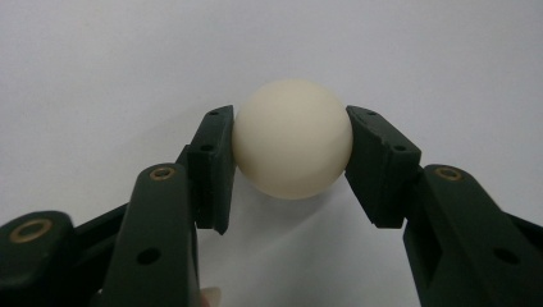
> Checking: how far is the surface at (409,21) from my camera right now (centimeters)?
15.1 cm
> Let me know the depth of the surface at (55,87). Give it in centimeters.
12.2 cm
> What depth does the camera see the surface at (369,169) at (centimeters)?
9.1 cm
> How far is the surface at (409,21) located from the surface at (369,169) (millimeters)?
107 mm
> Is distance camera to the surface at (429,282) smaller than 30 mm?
no
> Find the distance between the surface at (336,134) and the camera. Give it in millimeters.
91 mm
